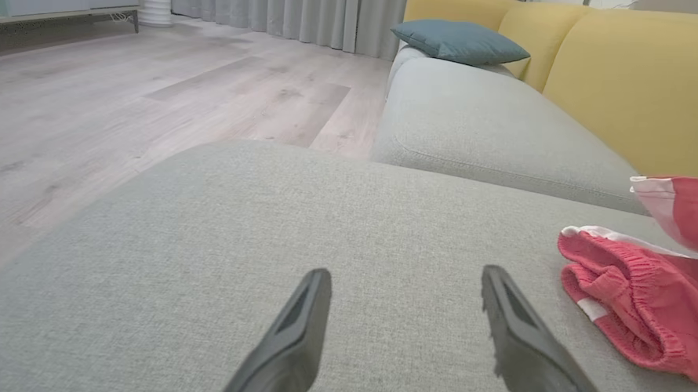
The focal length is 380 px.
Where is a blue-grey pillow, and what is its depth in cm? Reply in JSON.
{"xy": [461, 41], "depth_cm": 161.0}
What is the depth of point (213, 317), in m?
0.229
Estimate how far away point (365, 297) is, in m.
0.264
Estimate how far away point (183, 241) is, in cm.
28.4
